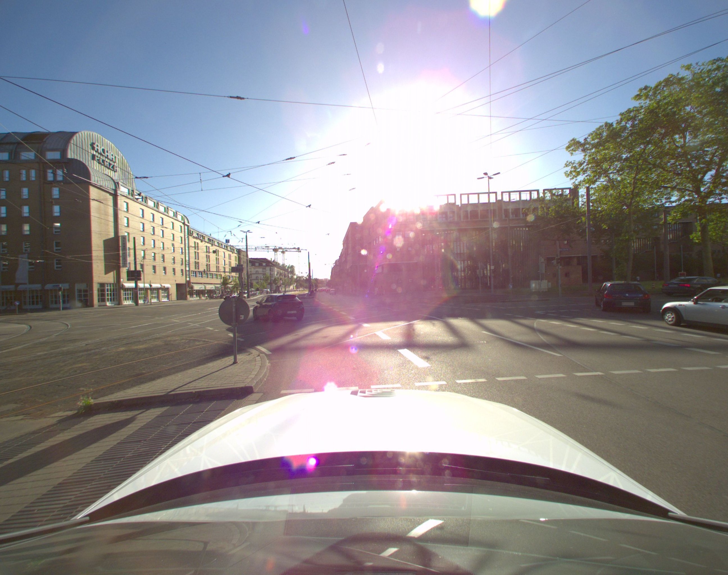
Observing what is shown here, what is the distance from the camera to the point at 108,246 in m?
46.0

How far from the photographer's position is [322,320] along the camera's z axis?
46.0 ft

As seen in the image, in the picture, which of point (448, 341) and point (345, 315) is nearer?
point (448, 341)

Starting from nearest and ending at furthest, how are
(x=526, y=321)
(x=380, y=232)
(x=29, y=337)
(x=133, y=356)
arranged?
1. (x=133, y=356)
2. (x=526, y=321)
3. (x=29, y=337)
4. (x=380, y=232)

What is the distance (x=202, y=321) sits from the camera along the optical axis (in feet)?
51.7

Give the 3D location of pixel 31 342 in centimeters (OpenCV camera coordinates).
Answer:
(-1298, 214, 1047)

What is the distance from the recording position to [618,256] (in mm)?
23644

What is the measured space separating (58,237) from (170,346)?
5500 cm

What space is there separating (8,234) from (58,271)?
9145 millimetres

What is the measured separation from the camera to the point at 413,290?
2244 inches

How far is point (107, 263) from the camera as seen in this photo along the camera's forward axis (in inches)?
1802

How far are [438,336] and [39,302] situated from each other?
72128 millimetres

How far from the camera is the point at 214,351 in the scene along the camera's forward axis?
767 cm

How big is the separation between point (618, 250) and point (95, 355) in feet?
110

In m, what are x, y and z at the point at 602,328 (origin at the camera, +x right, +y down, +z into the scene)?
(7.54, 1.37, 8.82)

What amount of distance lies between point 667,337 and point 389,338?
745cm

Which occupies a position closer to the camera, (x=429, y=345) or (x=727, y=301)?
(x=429, y=345)

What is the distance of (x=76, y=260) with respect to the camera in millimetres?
42577

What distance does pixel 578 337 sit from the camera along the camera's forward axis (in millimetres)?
7559

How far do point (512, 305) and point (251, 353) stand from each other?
15825 millimetres

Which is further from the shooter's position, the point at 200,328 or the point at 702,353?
the point at 200,328

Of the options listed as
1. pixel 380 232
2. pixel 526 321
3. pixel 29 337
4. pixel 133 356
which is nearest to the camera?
pixel 133 356

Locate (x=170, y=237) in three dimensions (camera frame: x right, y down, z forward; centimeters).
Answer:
(-4733, -1132, 6487)
